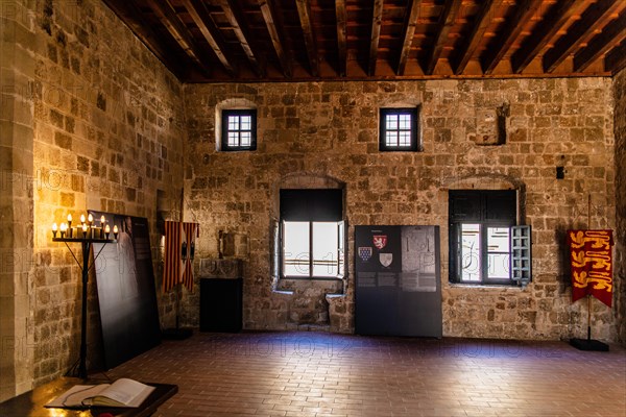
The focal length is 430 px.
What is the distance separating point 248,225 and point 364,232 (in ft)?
6.84

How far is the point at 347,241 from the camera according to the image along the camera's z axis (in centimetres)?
759

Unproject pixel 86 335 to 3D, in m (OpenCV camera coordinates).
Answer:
(-2.57, 1.43, 4.80)

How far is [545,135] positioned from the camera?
7.32 meters

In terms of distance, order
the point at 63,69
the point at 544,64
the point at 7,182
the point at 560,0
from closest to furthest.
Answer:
1. the point at 7,182
2. the point at 63,69
3. the point at 560,0
4. the point at 544,64

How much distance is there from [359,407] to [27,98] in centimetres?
441

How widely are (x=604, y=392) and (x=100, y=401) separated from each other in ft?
16.9

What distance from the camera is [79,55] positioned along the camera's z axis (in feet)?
16.1

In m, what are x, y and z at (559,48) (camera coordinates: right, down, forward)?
(3.87, -2.51, 6.67)

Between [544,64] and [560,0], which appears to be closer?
[560,0]

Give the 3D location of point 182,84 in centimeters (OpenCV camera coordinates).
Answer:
(-243, -229, 789)

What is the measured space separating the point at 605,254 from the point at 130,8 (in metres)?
7.90

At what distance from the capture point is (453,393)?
461 cm

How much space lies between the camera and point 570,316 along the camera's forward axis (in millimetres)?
7109

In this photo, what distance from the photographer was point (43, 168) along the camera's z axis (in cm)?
432

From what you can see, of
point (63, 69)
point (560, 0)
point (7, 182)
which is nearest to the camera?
point (7, 182)

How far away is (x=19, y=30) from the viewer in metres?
3.95

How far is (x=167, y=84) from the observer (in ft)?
23.8

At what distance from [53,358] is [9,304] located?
90cm

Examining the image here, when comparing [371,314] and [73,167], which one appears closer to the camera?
[73,167]

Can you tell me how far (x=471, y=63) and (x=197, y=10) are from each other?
15.1 feet

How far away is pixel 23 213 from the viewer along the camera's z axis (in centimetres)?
398

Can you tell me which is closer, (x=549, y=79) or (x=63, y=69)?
(x=63, y=69)
